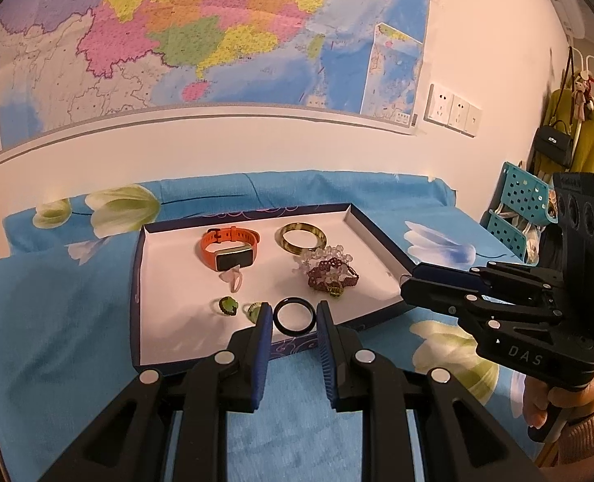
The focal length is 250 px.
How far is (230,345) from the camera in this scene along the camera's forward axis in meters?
0.09

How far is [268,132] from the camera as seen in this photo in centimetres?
36.2

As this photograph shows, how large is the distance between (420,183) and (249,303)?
49.3 centimetres

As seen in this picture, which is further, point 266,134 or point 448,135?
point 448,135

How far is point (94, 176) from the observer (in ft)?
0.91

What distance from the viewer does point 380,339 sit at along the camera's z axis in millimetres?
221

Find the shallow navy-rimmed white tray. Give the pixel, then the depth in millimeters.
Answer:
[376,232], 333 millimeters

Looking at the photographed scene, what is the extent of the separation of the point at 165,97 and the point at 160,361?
0.32 m

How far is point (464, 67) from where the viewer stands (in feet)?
1.31

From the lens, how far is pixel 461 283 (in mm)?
149

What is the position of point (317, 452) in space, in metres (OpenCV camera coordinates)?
(0.016, 0.150, 0.131)

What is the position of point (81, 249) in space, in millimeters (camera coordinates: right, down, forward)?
(-289, 11, 245)

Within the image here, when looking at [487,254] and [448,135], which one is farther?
[448,135]

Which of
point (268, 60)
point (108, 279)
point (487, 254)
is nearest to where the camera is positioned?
point (108, 279)

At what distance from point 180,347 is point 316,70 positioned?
0.40m

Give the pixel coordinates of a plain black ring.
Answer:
(293, 316)

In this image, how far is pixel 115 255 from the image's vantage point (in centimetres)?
24.6

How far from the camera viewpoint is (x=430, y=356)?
0.21 meters

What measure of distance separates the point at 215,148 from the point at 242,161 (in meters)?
0.05
